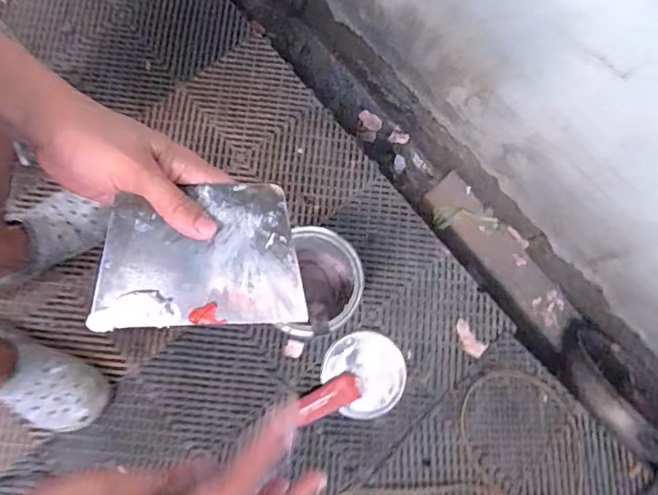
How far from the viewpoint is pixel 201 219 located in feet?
1.107

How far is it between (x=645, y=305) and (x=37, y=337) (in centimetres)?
111.2

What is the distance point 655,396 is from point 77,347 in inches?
45.27

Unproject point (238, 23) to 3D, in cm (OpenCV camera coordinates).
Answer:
(-18.8, -46.7, 102.5)

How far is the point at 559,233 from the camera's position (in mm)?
936

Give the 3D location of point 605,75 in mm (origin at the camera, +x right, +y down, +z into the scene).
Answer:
(346, -216, 615)

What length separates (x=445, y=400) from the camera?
908 mm

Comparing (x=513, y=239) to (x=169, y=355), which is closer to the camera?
(x=169, y=355)

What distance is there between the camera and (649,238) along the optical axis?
0.766m

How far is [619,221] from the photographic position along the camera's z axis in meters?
0.791

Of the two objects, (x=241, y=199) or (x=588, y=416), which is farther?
(x=588, y=416)

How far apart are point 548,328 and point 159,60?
1.012 metres

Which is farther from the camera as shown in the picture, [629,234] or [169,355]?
[169,355]

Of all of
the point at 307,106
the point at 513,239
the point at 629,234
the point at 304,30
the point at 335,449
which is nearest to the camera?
the point at 629,234

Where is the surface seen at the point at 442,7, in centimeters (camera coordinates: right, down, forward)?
(17.9, -37.6, 77.0)

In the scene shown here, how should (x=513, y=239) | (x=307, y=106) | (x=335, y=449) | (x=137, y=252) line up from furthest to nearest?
(x=513, y=239)
(x=307, y=106)
(x=335, y=449)
(x=137, y=252)

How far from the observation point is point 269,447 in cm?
28.0

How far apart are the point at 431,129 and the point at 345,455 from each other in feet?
2.311

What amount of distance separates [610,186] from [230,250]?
645mm

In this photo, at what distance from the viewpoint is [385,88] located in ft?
3.828

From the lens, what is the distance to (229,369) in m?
0.907

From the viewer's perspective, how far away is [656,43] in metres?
0.532

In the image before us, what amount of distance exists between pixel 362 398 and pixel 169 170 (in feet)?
2.184
